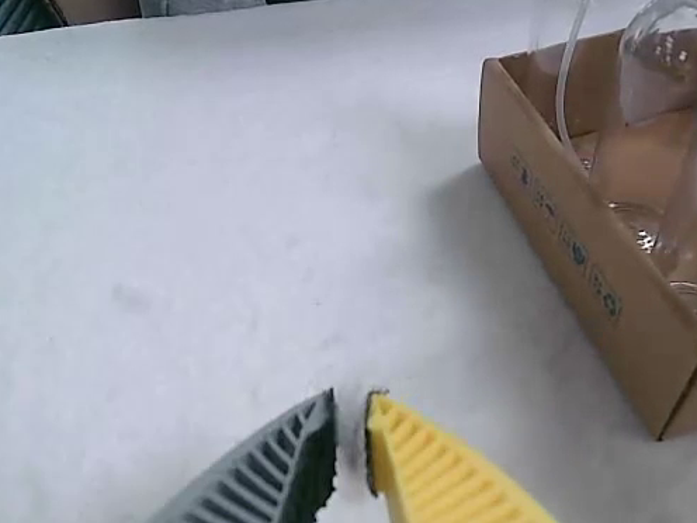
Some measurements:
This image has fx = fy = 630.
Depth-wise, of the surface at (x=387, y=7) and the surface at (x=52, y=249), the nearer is the surface at (x=52, y=249).
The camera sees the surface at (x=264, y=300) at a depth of 0.286m.
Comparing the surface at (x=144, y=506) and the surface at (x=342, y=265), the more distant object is the surface at (x=342, y=265).
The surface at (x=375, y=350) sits 0.258m from the camera.
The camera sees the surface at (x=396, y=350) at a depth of 0.257m.
